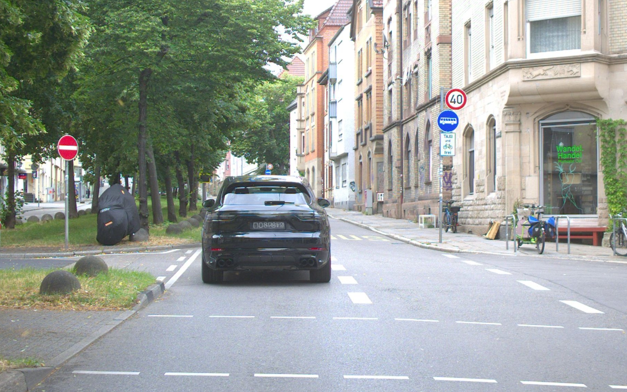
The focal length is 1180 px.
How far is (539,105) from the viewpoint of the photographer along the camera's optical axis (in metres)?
32.7

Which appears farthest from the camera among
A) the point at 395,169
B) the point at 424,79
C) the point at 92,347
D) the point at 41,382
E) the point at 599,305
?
the point at 395,169

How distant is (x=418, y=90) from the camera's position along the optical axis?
5573 cm

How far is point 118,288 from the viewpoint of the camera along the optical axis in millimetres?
14313

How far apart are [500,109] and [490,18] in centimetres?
327

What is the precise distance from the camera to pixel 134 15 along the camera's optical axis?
28763 mm

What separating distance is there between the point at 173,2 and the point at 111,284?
605 inches

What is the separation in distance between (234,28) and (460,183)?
59.2 ft

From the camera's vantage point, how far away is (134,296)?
14.1 meters

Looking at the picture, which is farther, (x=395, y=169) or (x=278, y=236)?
(x=395, y=169)

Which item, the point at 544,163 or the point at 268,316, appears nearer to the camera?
the point at 268,316

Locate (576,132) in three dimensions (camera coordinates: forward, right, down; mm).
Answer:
(36961, 8254, -1972)

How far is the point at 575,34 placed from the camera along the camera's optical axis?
105 feet

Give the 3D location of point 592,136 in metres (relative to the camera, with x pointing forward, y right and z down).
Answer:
(37.06, 8.78, -1.86)

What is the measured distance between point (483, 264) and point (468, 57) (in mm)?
17781

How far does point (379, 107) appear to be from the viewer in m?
67.8

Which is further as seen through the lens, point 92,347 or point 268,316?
point 268,316

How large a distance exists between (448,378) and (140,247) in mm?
19144

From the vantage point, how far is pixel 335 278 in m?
17.6

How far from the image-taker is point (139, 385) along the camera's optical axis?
882 cm

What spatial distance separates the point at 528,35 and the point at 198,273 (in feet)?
50.3

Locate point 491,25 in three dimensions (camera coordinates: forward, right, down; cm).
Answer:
(3675, 555, -527)

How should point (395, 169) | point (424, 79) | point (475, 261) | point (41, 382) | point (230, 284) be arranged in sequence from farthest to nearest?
point (395, 169), point (424, 79), point (475, 261), point (230, 284), point (41, 382)
